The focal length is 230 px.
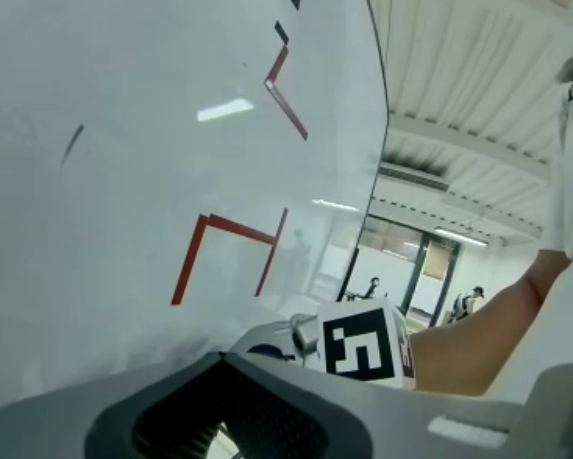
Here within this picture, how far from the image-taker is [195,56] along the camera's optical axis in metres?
0.137

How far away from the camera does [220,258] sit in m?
0.218

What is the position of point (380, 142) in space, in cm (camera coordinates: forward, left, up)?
(88.5, -36.2, 32.4)

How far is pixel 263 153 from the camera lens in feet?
0.780

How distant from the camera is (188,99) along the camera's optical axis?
5.60 inches

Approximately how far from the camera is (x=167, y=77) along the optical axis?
123 millimetres

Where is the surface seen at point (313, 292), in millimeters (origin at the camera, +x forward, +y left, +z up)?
(562, -66, -150)

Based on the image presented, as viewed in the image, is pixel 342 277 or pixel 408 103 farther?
pixel 408 103

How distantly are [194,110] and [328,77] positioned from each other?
10.90 inches

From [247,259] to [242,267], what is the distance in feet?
0.035

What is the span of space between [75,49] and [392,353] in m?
0.265

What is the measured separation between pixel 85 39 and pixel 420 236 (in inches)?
219.68

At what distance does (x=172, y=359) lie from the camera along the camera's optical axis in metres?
0.188

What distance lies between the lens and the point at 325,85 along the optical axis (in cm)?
33.6

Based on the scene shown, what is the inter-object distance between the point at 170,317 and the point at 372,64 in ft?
2.454

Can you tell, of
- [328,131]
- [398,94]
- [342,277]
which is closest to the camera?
[328,131]

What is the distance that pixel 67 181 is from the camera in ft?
0.282

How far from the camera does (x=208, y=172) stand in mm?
177

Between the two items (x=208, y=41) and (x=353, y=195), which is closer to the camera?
(x=208, y=41)

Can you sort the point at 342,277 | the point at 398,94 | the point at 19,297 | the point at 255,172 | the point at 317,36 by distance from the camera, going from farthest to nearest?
the point at 398,94, the point at 342,277, the point at 317,36, the point at 255,172, the point at 19,297

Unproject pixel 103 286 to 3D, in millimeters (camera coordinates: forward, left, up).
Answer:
(116, 113, -36)

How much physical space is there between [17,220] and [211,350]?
0.236 metres

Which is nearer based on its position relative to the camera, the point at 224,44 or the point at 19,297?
the point at 19,297
